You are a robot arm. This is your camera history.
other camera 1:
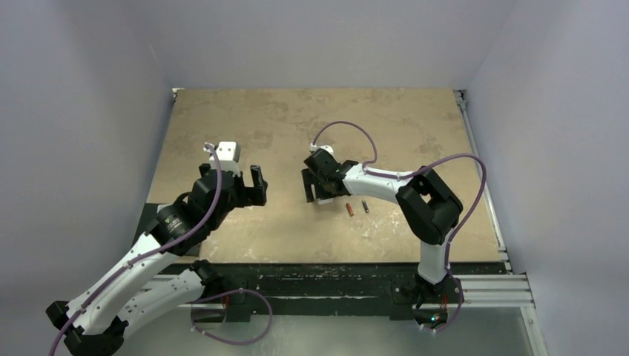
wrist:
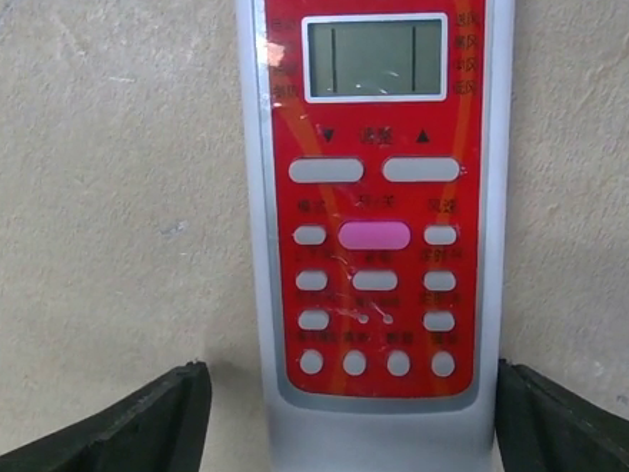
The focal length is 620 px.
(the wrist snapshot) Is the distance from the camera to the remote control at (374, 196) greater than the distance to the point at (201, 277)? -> Nope.
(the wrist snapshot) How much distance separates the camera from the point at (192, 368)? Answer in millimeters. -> 143 mm.
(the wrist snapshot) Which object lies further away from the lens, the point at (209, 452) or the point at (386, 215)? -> The point at (209, 452).
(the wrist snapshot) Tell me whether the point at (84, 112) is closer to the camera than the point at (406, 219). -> Nope.
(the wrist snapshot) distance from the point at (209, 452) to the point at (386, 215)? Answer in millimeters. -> 86 mm.
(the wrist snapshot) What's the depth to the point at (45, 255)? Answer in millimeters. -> 159 mm.
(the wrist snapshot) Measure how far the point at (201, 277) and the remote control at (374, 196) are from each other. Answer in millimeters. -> 52 mm.
